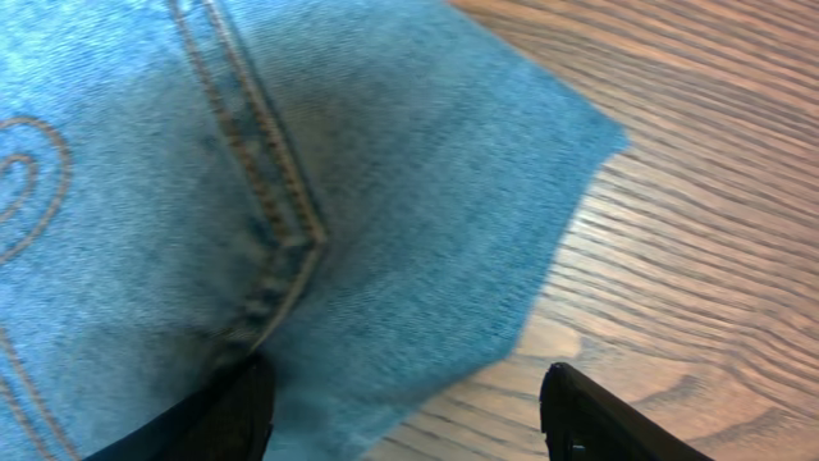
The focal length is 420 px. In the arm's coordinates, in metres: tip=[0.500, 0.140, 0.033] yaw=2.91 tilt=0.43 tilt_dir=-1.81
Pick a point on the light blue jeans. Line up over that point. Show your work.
Light blue jeans: pixel (297, 167)
Spot straight below the gripper: (406, 335)
Offset right in the picture: about -0.034 m
Offset up in the picture: about 0.053 m
Picture right, in the arm's axes = (cos(yaw), sin(yaw)) = (cos(2.91), sin(2.91)) = (-0.973, 0.230)
Picture up, in the arm's axes = (-sin(yaw), cos(yaw)) = (-0.230, -0.973)
Move = offset right * picture right + offset up * picture up = -0.034 * (-0.973, 0.230) + 0.053 * (-0.230, -0.973) = (0.021, -0.059) m
New position = tip + move = (0.500, 0.140) + (0.021, -0.059) = (0.521, 0.081) m
Length of the move = sqrt(0.021^2 + (-0.059)^2) = 0.063 m
Lined up before the move (within 0.02 m)? 0.063 >= 0.02, so no
